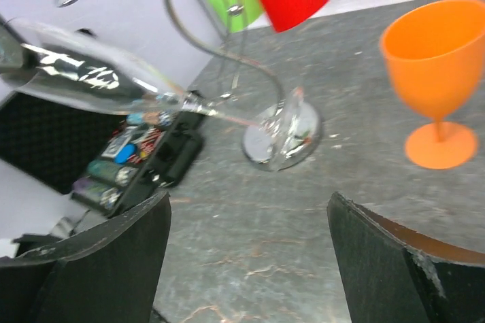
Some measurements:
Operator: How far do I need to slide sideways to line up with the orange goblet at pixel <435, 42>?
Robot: Right 7.3 inches
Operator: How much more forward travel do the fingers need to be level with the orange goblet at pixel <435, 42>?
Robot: Approximately 7.8 inches
